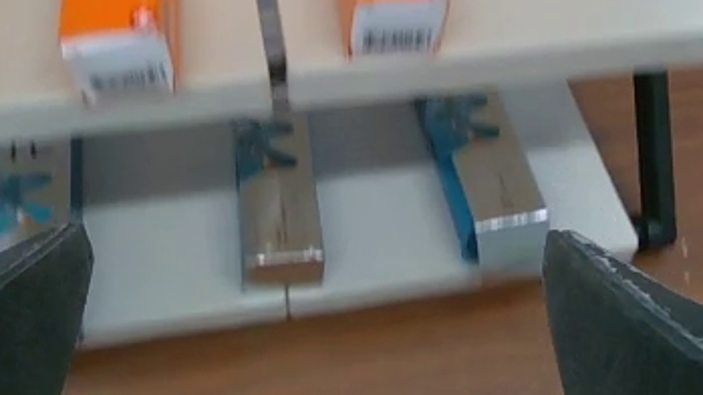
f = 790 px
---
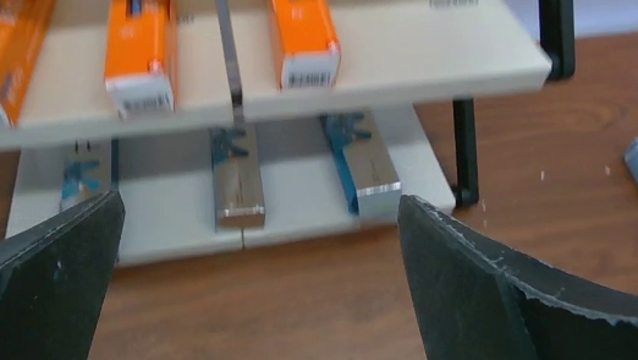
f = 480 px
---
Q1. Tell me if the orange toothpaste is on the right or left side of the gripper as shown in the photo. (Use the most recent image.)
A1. left

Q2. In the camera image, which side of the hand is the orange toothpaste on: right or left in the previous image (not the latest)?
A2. left

